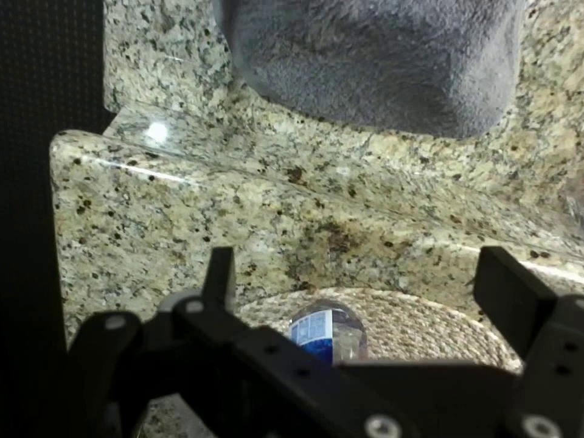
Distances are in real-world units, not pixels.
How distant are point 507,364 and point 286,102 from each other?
1.112ft

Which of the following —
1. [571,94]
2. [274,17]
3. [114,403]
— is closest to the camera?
[114,403]

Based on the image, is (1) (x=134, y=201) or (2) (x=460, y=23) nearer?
(2) (x=460, y=23)

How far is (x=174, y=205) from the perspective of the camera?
0.361m

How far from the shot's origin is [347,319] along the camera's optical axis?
1.322ft

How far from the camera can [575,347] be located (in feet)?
0.311

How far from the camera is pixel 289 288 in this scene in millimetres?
413

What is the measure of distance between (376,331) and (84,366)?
376mm

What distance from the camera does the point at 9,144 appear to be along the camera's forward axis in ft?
4.162

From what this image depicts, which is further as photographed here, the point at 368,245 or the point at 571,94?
the point at 571,94

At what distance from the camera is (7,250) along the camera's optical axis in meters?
1.553

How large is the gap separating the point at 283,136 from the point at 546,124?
0.248 m

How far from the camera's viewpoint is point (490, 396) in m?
0.089

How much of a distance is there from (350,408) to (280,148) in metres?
0.376

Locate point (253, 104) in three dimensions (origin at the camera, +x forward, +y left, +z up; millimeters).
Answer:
(429, 37, 110)

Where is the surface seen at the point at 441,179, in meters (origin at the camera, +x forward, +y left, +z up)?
(0.469, -0.155, 0.041)

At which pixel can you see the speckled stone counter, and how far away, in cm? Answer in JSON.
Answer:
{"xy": [143, 207], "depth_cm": 36.4}

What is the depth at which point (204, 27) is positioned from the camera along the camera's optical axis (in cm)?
38.7
